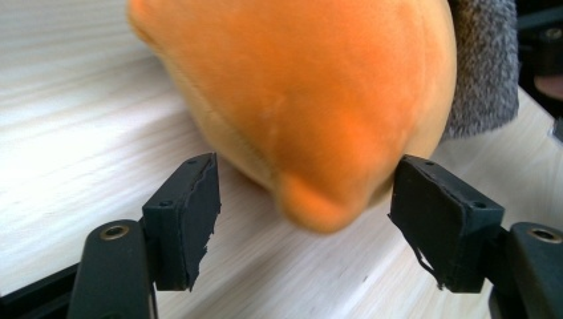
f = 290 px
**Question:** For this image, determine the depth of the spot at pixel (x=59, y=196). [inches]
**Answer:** approx. 4.5 inches

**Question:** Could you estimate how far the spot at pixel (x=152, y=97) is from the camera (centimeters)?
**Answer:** approx. 15.2 centimeters

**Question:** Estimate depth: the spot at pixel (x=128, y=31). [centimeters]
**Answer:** approx. 16.7 centimeters

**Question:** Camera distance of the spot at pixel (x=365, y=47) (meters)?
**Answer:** approx. 0.090 meters

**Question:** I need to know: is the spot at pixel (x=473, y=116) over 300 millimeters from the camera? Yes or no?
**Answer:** no

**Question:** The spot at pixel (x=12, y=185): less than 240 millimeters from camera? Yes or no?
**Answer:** yes

